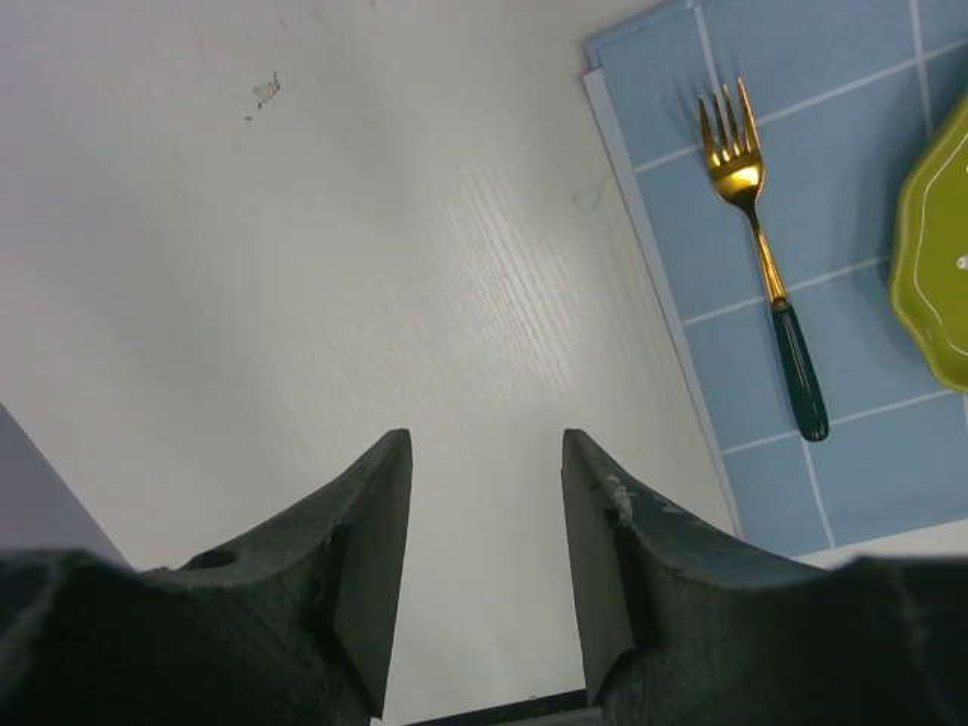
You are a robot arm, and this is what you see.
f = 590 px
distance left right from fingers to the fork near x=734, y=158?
It comes to 0.115 m right.
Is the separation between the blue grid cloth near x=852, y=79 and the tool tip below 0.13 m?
no
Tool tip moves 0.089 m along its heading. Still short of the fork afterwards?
yes
